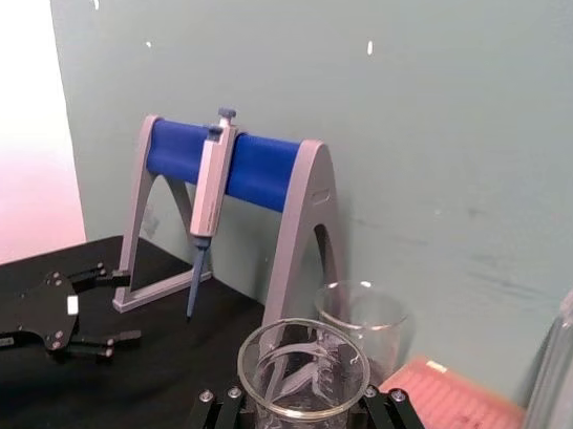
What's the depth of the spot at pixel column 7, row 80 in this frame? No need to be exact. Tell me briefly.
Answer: It's roughly 892 mm from the lens.
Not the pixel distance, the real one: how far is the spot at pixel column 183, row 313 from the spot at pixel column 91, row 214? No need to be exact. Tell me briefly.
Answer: Best guess: 576 mm.
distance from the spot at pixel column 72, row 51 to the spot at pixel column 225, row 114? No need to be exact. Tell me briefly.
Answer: Around 661 mm.
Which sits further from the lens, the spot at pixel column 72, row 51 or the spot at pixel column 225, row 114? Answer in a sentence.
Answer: The spot at pixel column 72, row 51 is the farther one.
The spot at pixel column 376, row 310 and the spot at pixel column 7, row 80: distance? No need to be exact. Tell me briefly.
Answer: That's roughly 922 mm.
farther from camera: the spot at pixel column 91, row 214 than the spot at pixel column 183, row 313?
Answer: Yes
